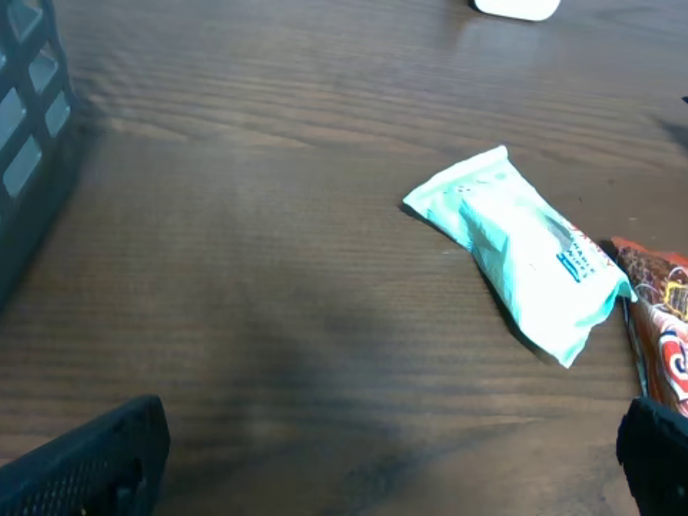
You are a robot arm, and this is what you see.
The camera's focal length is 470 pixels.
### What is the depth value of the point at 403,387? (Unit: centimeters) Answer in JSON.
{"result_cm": 21.3}

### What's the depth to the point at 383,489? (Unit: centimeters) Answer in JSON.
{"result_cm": 18.7}

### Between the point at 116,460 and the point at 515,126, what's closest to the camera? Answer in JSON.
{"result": "point at 116,460"}

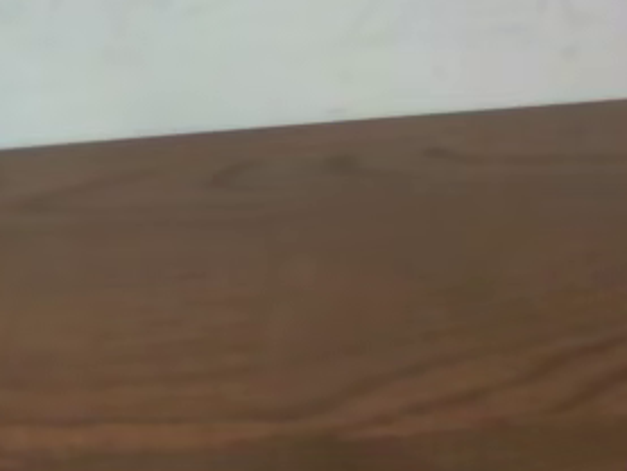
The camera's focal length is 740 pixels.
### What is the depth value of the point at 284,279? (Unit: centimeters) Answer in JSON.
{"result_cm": 42.5}

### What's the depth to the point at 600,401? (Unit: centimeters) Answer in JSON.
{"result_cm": 33.8}

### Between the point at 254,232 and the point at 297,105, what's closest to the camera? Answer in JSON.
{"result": "point at 254,232"}

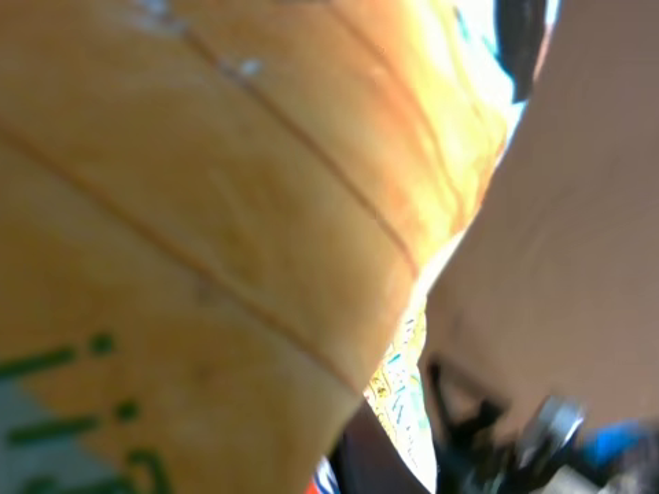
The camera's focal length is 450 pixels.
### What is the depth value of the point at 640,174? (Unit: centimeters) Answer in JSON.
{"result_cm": 48.1}

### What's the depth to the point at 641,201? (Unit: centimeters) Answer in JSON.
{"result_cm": 48.5}

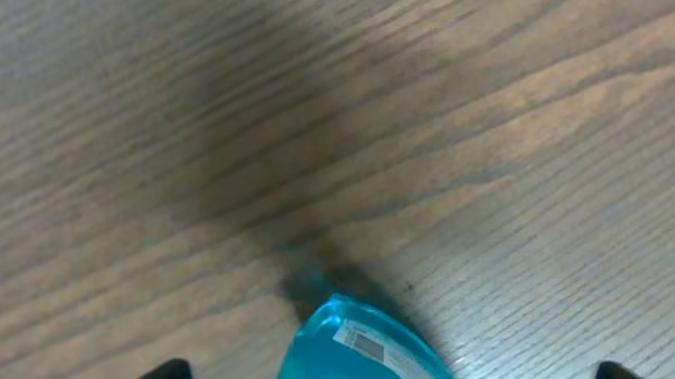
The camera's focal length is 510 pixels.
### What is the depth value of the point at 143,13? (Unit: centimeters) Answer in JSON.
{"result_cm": 23.1}

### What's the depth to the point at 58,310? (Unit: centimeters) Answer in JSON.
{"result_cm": 21.6}

